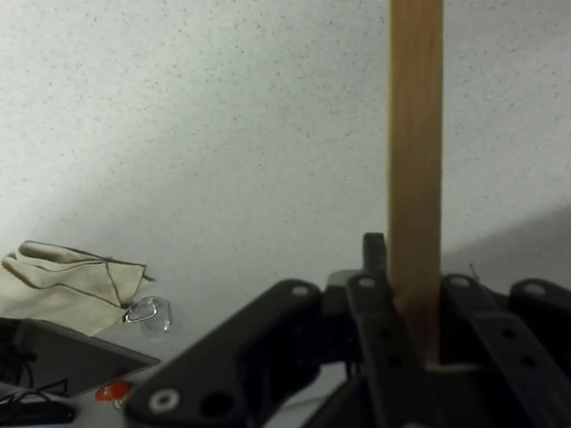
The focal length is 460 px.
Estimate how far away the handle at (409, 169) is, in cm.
11.9
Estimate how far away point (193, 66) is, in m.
0.33
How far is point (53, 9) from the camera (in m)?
0.29
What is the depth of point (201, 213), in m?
0.46
